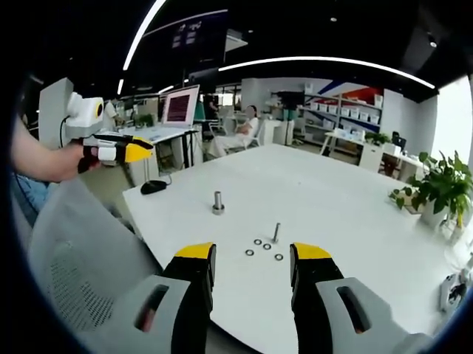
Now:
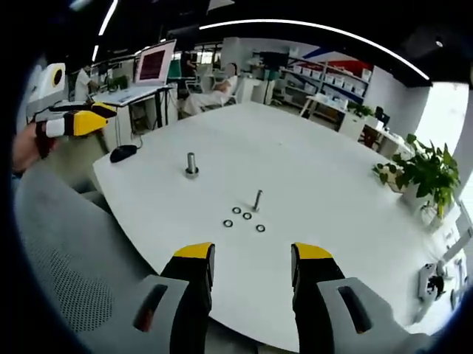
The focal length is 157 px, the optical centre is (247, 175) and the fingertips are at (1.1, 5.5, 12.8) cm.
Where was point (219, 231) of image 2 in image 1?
[241, 259]
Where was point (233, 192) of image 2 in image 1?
[255, 226]
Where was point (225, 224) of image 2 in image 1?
[247, 253]
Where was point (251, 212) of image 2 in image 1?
[271, 243]
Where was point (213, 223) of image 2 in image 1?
[236, 252]
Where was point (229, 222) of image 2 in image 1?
[251, 252]
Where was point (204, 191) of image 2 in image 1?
[229, 225]
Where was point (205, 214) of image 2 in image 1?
[229, 245]
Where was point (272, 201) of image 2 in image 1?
[290, 234]
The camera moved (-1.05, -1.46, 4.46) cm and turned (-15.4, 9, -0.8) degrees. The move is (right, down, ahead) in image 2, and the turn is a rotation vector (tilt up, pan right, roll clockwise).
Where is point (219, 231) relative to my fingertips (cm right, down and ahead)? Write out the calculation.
Match in image 1: (241, 259)
Lens distortion: too large to triangulate
Estimated depth ≈ 27.8 cm
Right of the camera ≈ -5.4 cm
Down from the camera ≈ 10.7 cm
From the fingertips = (right, down, depth) - fingertips = (-5.4, 10.7, 27.8) - (1.1, 5.5, 12.8) = (-6.5, 5.2, 15.0) cm
Between the fingers? no
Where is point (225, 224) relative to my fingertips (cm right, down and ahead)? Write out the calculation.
Match in image 1: (247, 253)
Lens distortion: too large to triangulate
Estimated depth ≈ 29.3 cm
Right of the camera ≈ -4.3 cm
Down from the camera ≈ 9.6 cm
From the fingertips = (right, down, depth) - fingertips = (-4.3, 9.6, 29.3) - (1.1, 5.5, 12.8) = (-5.4, 4.1, 16.5) cm
Between the fingers? no
